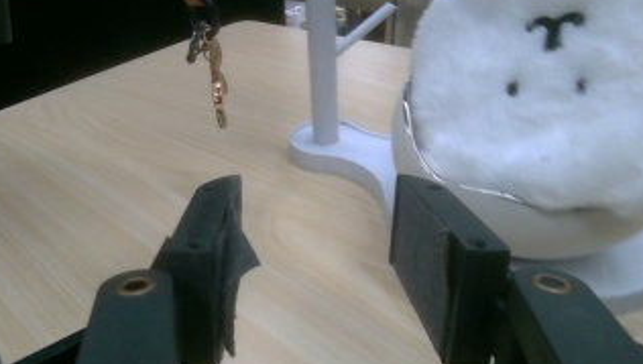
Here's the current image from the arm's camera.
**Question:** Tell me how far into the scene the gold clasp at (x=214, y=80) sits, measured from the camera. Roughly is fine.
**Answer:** From the lens, the gold clasp at (x=214, y=80) is about 11 inches away.

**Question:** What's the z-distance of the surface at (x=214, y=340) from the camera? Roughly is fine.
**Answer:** The distance between the camera and the surface at (x=214, y=340) comes out to 3 inches.

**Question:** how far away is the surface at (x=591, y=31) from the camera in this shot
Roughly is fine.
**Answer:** In this image, the depth of the surface at (x=591, y=31) is roughly 8 inches.

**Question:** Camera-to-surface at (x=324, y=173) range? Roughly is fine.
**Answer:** In this image, the depth of the surface at (x=324, y=173) is roughly 13 inches.

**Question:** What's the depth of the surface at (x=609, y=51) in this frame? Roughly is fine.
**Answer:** The surface at (x=609, y=51) appears at a camera distance of 7 inches.

